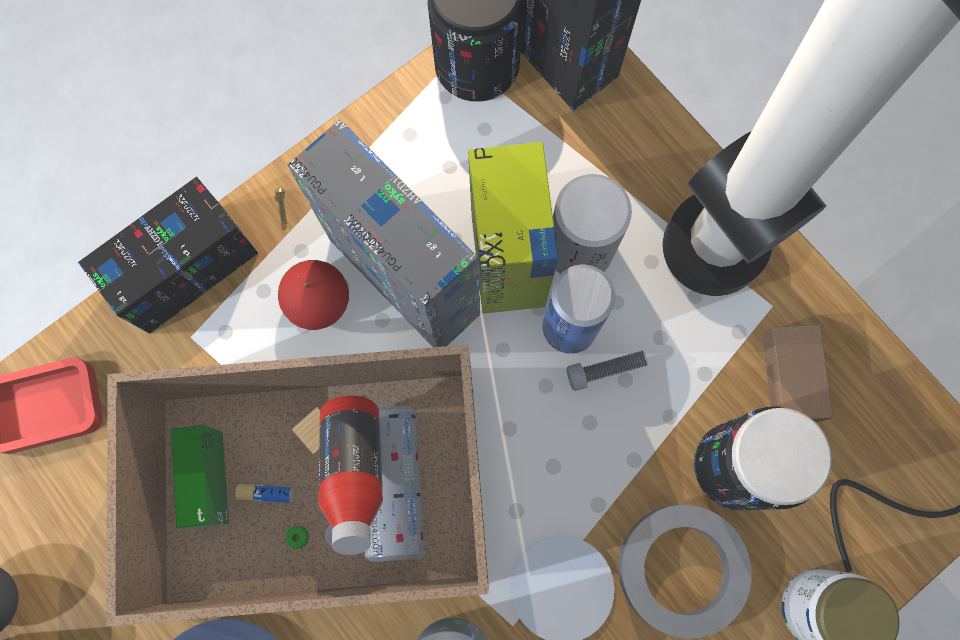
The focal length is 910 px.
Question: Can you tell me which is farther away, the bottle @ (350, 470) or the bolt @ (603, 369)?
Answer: It would be the bolt.

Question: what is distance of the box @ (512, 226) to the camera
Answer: Close to 727 millimetres.

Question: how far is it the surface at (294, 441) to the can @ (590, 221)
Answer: It's about 344 millimetres.

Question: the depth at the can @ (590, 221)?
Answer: It's 776 millimetres away.

